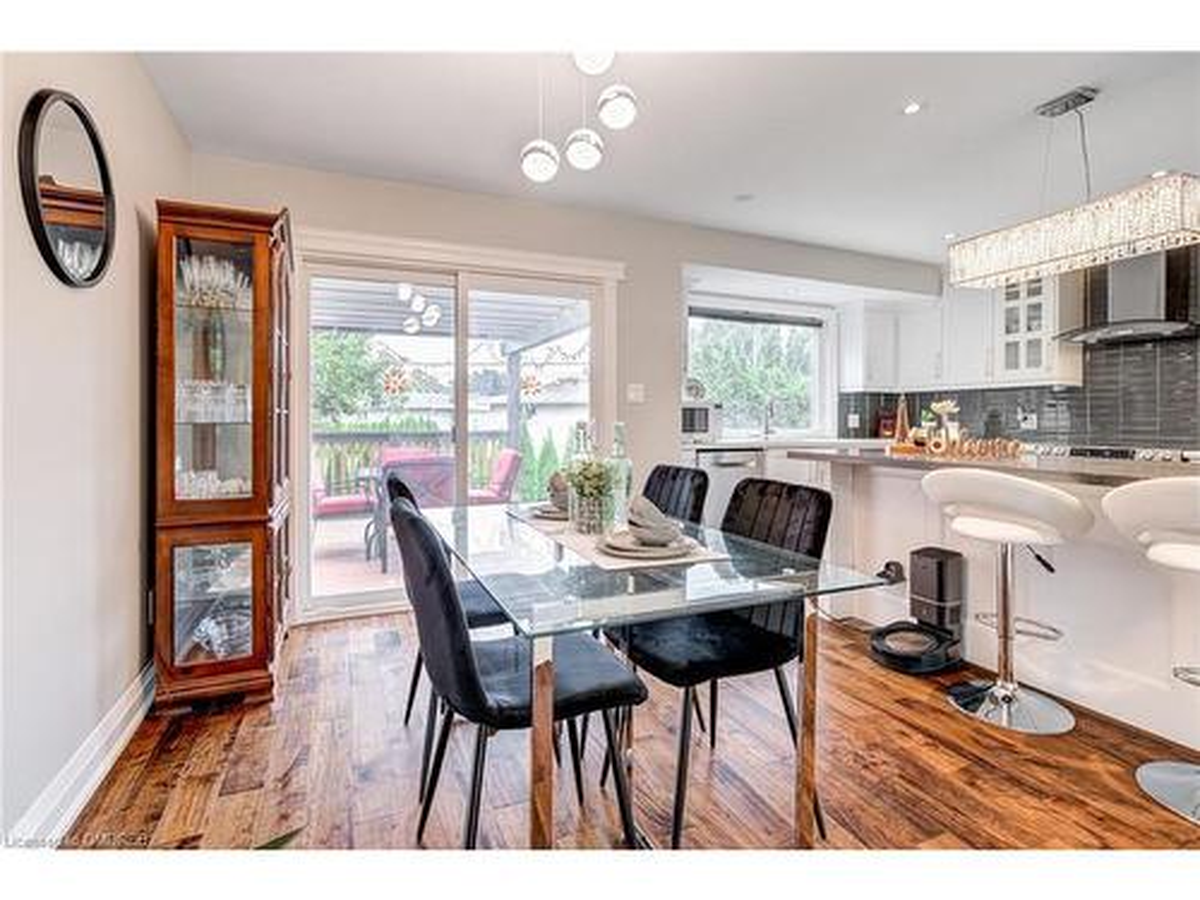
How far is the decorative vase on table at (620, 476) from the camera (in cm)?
203.3
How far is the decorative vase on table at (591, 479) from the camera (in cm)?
202.5
